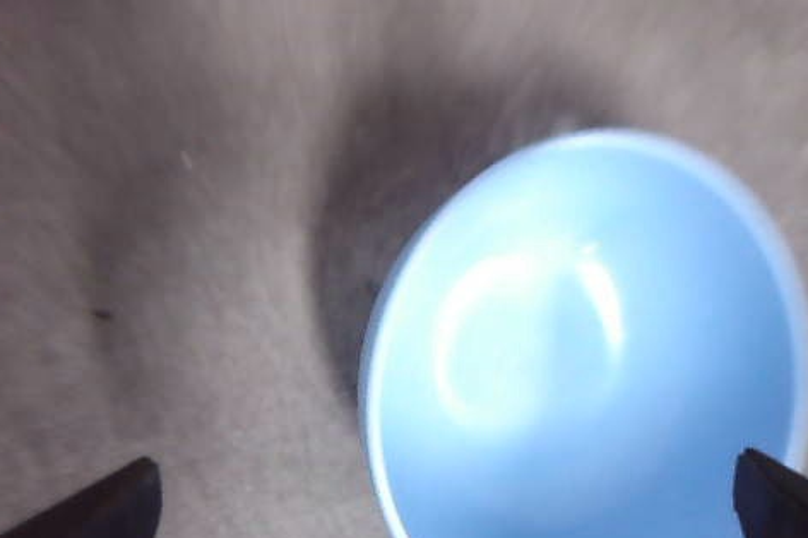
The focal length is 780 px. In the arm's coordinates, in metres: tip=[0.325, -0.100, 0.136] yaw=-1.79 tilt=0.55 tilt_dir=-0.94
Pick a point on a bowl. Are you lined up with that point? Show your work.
Bowl: at (588, 331)
Spot straight below the gripper: (354, 428)
Error right in the picture ~ 0.093 m
Error up in the picture ~ 0.022 m
Picture right, in the arm's axes = (cos(yaw), sin(yaw)) = (cos(-1.79), sin(-1.79)) = (-0.217, -0.976)
Picture up, in the arm's axes = (-sin(yaw), cos(yaw)) = (0.976, -0.217)
Move = error right * picture right + error up * picture up = 0.093 * (-0.217, -0.976) + 0.022 * (0.976, -0.217) = (0.001, -0.096) m
New position = tip + move = (0.325, -0.100) + (0.001, -0.096) = (0.326, -0.196) m
Length of the move = sqrt(0.001**2 + (-0.096)**2) = 0.096 m
Lined up (within 0.02 m)? 0.096 >= 0.02, so no
